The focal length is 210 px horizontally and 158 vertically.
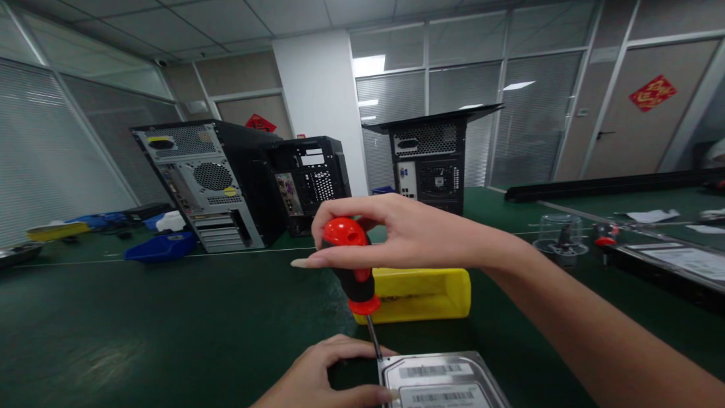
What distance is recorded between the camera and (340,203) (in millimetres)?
136

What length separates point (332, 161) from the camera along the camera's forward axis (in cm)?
51.6

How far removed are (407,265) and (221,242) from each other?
615 mm

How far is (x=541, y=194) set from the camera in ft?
2.60

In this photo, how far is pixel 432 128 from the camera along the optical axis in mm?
475

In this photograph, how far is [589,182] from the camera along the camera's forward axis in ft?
2.62

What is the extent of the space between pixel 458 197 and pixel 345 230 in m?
0.46

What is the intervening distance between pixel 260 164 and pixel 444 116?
46.2cm

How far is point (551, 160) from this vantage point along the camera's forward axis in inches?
145.13

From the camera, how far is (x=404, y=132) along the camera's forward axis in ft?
1.62

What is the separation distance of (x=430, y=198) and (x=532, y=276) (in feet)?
1.45

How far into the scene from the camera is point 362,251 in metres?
0.11

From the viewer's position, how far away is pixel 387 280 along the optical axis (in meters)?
0.30

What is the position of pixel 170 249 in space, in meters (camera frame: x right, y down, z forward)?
(-0.516, 0.162, 0.534)

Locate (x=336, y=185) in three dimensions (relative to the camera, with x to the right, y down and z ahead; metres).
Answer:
(-0.071, -0.067, 0.553)

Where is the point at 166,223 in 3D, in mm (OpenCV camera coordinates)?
(-829, 109, 845)

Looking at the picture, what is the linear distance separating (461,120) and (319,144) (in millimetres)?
324

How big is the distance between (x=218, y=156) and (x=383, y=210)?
501 millimetres
